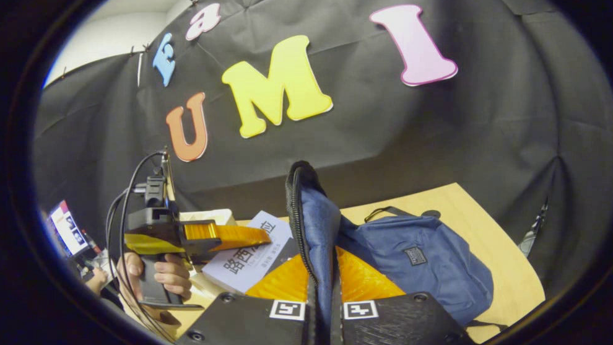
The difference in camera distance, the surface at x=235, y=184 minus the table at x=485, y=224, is 17.1in.
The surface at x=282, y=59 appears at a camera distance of 21.0in.
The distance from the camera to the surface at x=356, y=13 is 15.8in.
